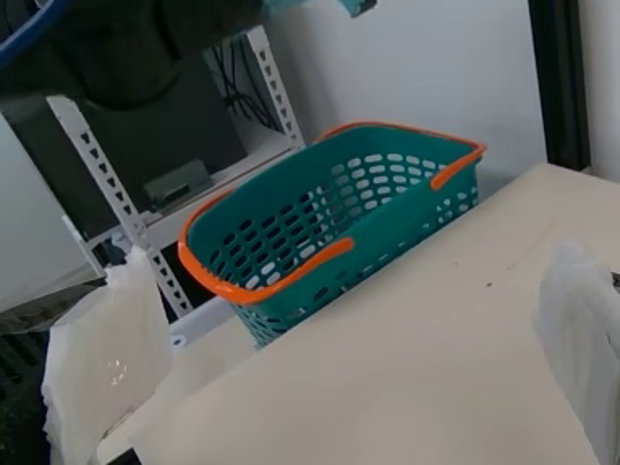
The depth of the point at (276, 148) is 1.38 meters.
Going straight from the point at (462, 59) to the point at (276, 148) covers 0.54 meters.
The point at (337, 107) and the point at (523, 354) sit about 0.90 meters from each other.
The point at (65, 136) is at a depth of 1.21 meters.
